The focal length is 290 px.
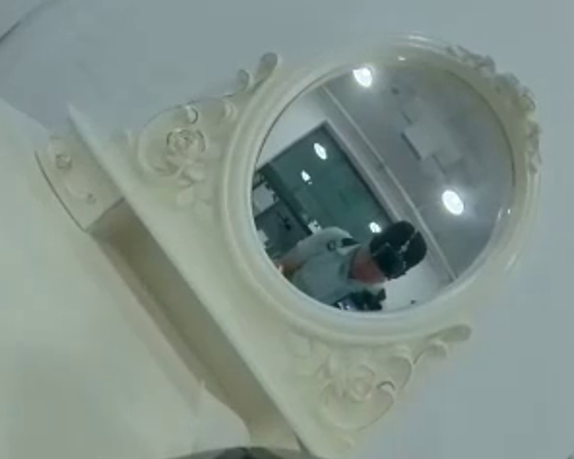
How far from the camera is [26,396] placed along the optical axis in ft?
0.36

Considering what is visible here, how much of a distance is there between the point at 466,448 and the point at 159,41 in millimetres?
1072

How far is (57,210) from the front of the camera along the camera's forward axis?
31.0 cm

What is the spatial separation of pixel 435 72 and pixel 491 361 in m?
0.58

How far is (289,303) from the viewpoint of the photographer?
44.0 cm

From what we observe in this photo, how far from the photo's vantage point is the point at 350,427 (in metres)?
0.42

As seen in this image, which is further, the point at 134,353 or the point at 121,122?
the point at 121,122

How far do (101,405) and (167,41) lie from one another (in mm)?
683

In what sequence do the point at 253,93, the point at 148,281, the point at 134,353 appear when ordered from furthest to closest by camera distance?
1. the point at 253,93
2. the point at 148,281
3. the point at 134,353

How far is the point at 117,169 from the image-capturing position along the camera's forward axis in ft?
1.16

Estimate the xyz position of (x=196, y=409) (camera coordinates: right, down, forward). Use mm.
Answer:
(-102, 207, 282)

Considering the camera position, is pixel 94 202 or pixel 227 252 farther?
pixel 227 252

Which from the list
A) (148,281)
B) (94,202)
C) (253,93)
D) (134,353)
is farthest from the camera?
(253,93)

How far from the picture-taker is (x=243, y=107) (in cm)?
48.8

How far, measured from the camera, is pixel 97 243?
359mm

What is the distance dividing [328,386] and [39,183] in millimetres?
526

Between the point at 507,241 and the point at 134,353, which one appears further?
the point at 507,241

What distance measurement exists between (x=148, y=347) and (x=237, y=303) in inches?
6.93

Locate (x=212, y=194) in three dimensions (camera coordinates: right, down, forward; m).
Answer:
(-0.118, -0.059, 0.468)

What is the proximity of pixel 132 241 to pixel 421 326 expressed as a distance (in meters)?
0.49

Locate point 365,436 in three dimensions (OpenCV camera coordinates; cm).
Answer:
(15.0, 35.0, 42.1)

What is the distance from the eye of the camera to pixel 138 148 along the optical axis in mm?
465

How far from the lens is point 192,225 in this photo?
1.507ft
